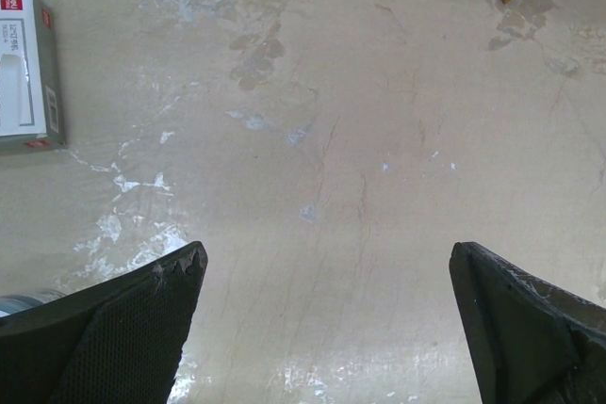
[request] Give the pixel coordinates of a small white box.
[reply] column 4, row 70
